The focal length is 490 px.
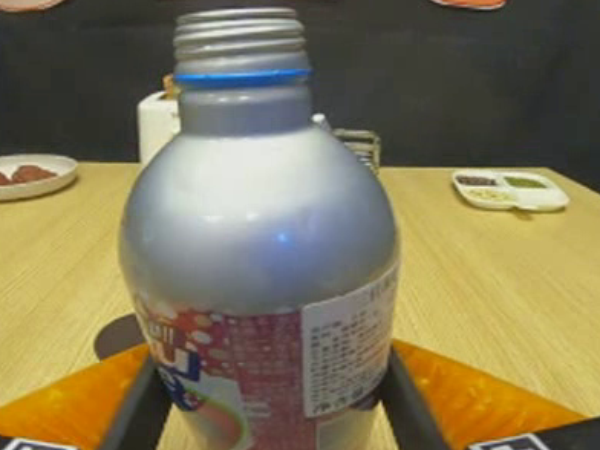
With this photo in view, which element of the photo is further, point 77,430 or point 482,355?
point 482,355

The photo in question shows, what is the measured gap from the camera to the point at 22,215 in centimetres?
57.6

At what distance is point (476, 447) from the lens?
0.278 ft

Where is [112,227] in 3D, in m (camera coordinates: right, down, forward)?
(-0.221, 0.007, 0.556)

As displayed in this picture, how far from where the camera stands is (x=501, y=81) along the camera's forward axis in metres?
0.826

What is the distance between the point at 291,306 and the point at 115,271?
0.389 meters

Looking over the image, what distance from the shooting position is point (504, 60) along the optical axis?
2.656 feet

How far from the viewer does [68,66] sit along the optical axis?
0.852 metres

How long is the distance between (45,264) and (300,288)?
1.410 feet

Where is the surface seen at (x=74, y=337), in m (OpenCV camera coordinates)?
(-0.166, 0.102, 0.334)

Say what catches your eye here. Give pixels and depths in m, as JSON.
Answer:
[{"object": "silver bottle", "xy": [259, 247], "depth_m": 0.097}, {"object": "white compartment tray", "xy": [511, 190], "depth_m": 0.665}, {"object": "wooden table", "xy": [582, 293], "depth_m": 0.403}, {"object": "white container", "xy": [155, 123], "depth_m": 0.600}]

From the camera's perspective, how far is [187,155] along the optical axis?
0.104 m

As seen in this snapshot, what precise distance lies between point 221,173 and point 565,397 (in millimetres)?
291

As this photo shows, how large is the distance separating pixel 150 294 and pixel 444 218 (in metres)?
0.549

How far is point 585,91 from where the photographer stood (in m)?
0.815

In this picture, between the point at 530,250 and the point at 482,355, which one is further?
the point at 530,250

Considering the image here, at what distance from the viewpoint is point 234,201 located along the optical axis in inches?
3.86

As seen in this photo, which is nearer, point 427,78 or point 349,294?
point 349,294
